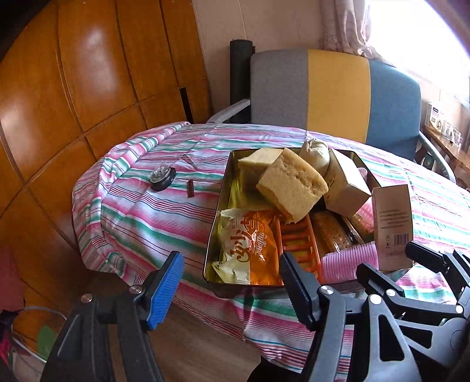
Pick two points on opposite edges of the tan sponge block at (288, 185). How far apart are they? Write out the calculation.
Actual size: about 6.5 cm
Opposite edges: (267, 166), (312, 207)
Size in pixels = sqrt((312 - 267)^2 + (207 - 166)^2) = 61 px
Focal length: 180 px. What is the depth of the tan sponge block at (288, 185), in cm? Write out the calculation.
Distance from the camera = focal length * actual size / size in pixels = 180 * 6.5 / 61 = 19.2 cm
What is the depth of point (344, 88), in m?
0.677
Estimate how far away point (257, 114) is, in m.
1.041
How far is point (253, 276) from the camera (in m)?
0.192
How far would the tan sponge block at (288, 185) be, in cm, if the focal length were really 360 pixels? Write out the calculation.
Distance from the camera = focal length * actual size / size in pixels = 360 * 6.5 / 61 = 38.4 cm
